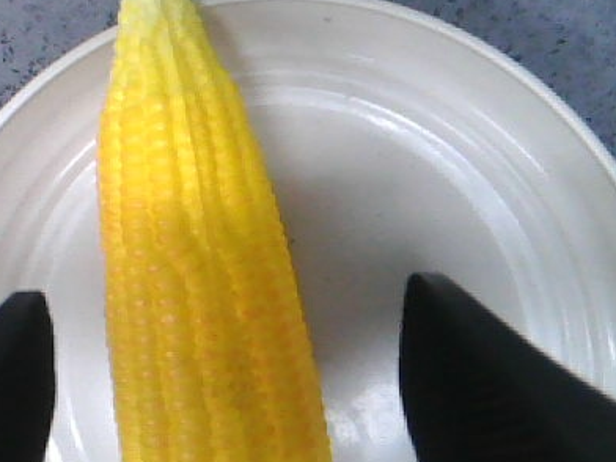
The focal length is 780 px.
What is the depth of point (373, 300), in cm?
21.7
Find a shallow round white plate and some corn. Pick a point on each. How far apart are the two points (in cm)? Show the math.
Shallow round white plate: at (421, 154), depth ≈ 21.8 cm
Corn: at (216, 376), depth ≈ 16.5 cm
Gap across the image ≈ 7.3 cm
Depth gap = 21.8 − 16.5 = 5.3 cm
Total distance = √(gap across the image² + depth gap²) = √(7.3² + 5.3²) = 9.0 cm
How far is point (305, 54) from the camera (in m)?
0.22
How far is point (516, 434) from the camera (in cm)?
8.1
